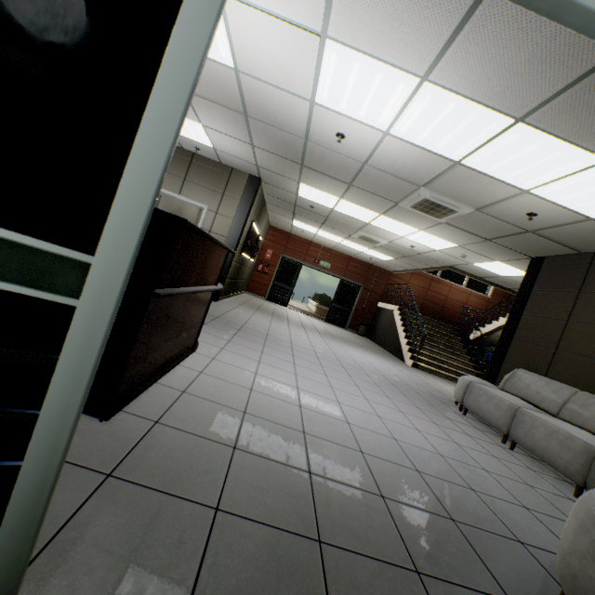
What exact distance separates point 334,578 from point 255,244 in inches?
369

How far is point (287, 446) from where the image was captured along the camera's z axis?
2084 millimetres

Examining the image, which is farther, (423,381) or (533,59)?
(423,381)

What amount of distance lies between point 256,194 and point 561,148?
236 inches

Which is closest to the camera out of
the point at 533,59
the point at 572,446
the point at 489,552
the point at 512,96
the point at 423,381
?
the point at 489,552

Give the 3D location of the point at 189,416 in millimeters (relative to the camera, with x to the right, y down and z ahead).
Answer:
(-732, 801, 2010)

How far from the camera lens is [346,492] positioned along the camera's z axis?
1.82 metres

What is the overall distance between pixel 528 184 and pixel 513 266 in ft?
12.9

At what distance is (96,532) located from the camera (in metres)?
1.06

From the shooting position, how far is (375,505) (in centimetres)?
180

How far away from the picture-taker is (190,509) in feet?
4.26

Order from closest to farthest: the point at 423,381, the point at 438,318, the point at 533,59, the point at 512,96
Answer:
the point at 533,59 → the point at 512,96 → the point at 423,381 → the point at 438,318

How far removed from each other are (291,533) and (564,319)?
573 cm

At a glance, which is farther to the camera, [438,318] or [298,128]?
[438,318]

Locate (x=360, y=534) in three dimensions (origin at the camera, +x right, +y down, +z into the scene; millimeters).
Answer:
(321, 1210, 1521)

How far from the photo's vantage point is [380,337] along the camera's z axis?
12.5 metres

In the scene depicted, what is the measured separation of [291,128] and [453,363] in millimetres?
8766

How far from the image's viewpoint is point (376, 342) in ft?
41.7

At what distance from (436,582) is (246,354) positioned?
9.60ft

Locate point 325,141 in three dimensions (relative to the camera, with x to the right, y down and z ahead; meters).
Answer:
(0.43, -2.37, 4.52)

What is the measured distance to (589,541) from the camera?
4.41 feet

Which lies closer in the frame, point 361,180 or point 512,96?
point 512,96

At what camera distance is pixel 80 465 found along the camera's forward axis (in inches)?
51.7
